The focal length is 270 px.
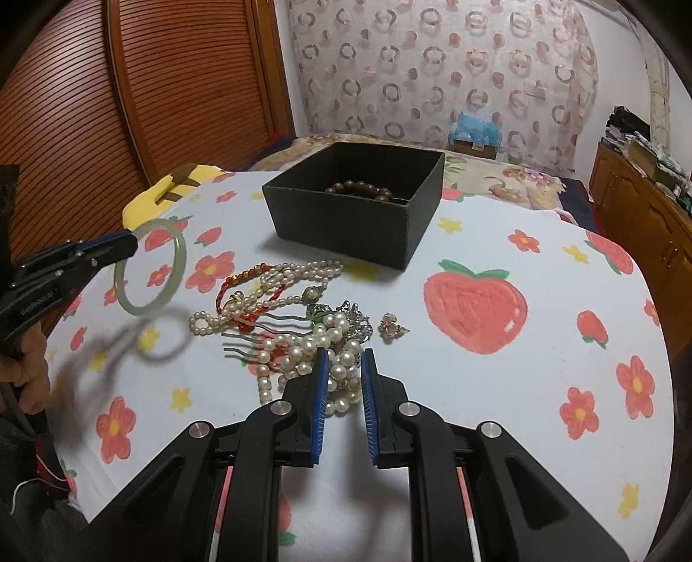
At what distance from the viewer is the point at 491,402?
124mm

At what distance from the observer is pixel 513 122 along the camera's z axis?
1.319m

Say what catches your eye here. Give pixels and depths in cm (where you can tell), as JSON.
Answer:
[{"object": "bunched pearl bracelet", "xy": [302, 345]}, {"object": "brown bead bracelet", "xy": [359, 189]}, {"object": "red cord bracelet", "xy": [224, 289]}, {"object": "small earring", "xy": [392, 326], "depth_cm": 16.0}, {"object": "black open box", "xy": [346, 225], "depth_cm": 19.4}, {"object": "pearl necklace", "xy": [294, 273]}]

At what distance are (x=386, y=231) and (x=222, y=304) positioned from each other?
0.139 metres

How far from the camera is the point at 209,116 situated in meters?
0.808

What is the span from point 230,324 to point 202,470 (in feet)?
0.474

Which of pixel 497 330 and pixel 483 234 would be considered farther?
pixel 483 234

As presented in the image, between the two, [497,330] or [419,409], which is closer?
[419,409]

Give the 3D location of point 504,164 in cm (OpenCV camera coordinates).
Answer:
(75.5, -60.4, 99.5)

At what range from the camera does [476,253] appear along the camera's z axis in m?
0.206

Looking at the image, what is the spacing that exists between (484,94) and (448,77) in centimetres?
28.0

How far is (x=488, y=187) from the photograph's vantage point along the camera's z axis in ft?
2.869

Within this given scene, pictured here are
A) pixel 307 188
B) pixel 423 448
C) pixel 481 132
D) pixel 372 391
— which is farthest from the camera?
pixel 481 132

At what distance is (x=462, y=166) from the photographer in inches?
39.52

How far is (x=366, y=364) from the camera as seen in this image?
0.361 feet

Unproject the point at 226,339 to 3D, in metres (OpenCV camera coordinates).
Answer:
(-0.084, 0.034, 0.175)

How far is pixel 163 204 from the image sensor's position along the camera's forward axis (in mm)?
567
